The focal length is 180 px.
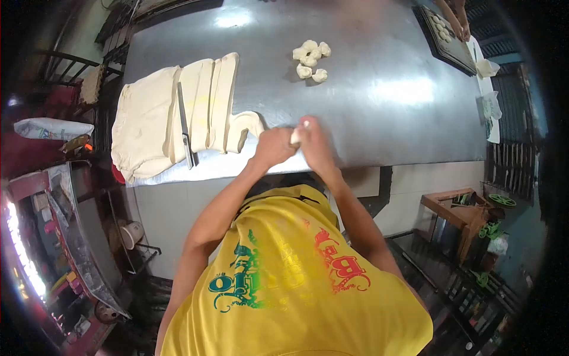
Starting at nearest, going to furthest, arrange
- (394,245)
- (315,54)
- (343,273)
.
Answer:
(343,273), (315,54), (394,245)

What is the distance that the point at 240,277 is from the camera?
207 millimetres

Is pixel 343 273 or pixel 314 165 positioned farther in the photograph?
pixel 314 165

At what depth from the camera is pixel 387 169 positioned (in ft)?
4.650

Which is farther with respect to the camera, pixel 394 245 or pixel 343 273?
pixel 394 245

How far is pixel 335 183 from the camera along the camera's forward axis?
38.7 centimetres

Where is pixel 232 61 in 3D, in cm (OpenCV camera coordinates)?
(-13.9, -38.1, 48.1)

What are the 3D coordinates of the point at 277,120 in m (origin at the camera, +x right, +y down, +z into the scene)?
(0.005, -0.184, 0.546)

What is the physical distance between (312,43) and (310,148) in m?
0.402

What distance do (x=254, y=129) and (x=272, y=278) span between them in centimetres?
41.3

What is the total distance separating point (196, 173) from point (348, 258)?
0.530m

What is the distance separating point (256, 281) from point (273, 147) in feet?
0.936

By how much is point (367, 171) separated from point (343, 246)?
4.463 ft

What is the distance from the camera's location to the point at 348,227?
0.388m

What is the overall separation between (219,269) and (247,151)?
0.399m

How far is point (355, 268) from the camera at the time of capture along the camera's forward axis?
0.656 ft

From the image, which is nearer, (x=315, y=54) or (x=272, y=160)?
(x=272, y=160)

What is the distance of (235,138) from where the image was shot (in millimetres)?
519

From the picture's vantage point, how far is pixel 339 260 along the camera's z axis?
0.215 metres

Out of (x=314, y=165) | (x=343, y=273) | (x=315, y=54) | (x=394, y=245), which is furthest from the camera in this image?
(x=394, y=245)

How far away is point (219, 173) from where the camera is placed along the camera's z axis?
58.1 centimetres

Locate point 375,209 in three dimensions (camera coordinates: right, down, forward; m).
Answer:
(0.933, 0.276, 1.505)

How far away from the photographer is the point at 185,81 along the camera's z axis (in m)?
0.496
